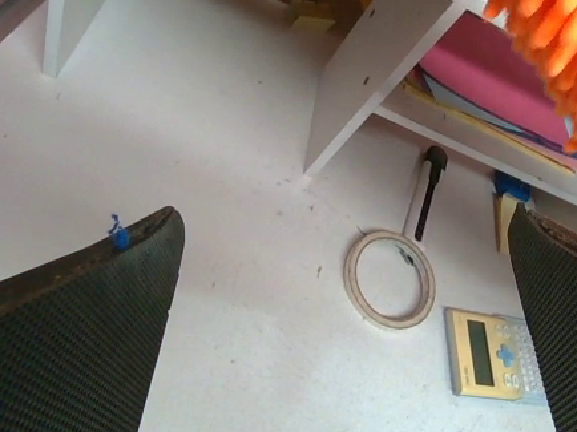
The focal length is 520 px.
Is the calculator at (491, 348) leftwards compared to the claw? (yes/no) No.
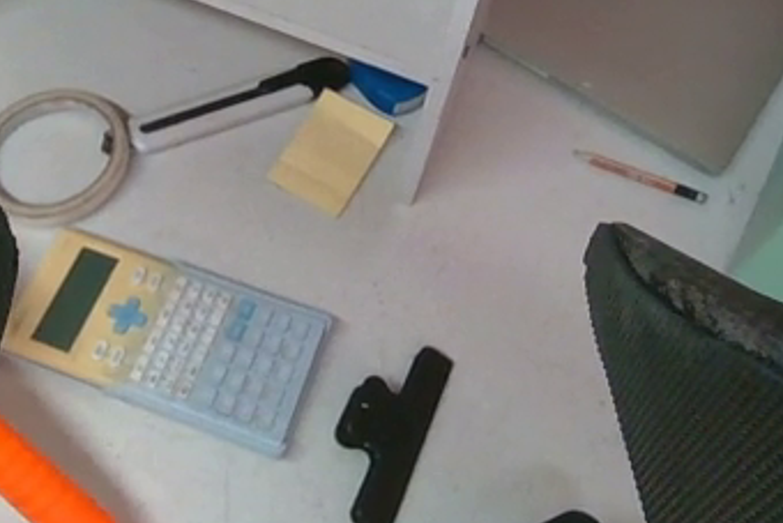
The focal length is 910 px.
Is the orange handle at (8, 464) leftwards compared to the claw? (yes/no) Yes.
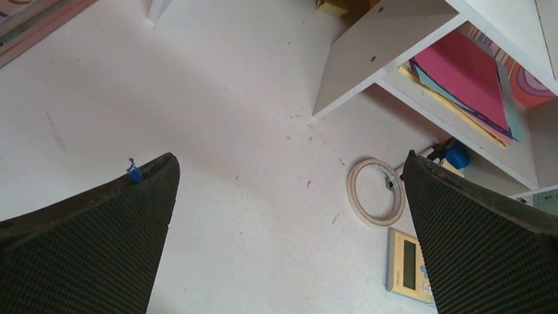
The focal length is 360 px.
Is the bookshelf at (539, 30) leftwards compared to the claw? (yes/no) No.
